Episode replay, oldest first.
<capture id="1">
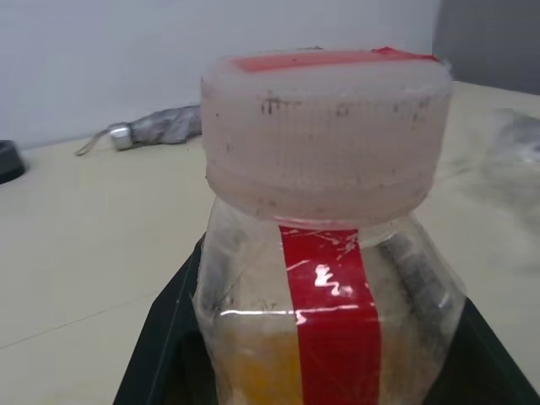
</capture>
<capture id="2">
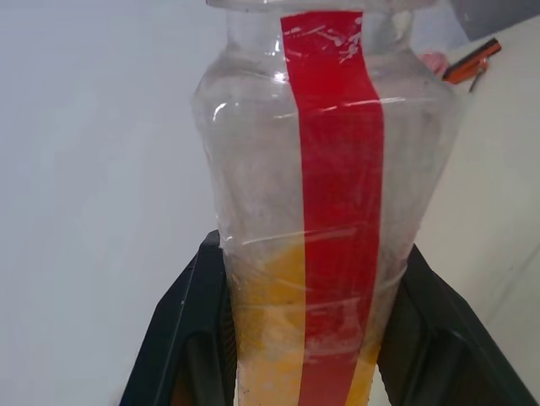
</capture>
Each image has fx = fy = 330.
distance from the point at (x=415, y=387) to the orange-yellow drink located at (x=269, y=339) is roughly 2.9cm
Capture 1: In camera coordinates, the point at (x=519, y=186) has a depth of 30.1cm.
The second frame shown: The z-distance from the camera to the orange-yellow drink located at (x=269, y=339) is 6.8cm.
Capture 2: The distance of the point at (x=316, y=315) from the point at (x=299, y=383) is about 1.8cm.
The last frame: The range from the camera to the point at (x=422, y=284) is 6.2cm.
